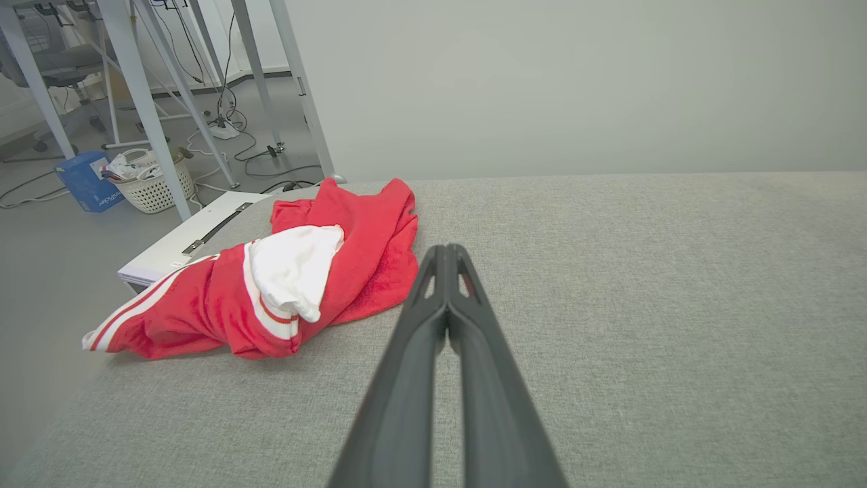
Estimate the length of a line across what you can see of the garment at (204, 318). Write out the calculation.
True size ~ 18.6 cm
Edge pixels: (106, 351), (326, 279)
Size in pixels = sqrt((326 - 106)**2 + (351 - 279)**2) = 231 px
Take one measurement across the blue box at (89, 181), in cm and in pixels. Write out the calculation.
True size ~ 21.4 cm
Edge pixels: (77, 155), (103, 211)
Size in pixels = sqrt((103 - 77)**2 + (211 - 155)**2) = 62 px
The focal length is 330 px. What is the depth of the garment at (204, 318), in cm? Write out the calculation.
Depth = focal length * true size / size in pixels = 330 * 18.6 / 231 = 26.6 cm
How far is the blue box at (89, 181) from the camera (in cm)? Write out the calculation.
Depth = focal length * true size / size in pixels = 330 * 21.4 / 62 = 113.9 cm
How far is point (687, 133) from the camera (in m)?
0.58
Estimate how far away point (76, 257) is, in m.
1.03
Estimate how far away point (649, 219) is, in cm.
33.9
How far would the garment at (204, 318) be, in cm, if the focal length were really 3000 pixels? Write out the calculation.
Depth = focal length * true size / size in pixels = 3000 * 18.6 / 231 = 241.6 cm
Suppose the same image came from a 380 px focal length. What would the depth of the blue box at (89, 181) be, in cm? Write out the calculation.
Depth = focal length * true size / size in pixels = 380 * 21.4 / 62 = 131.2 cm
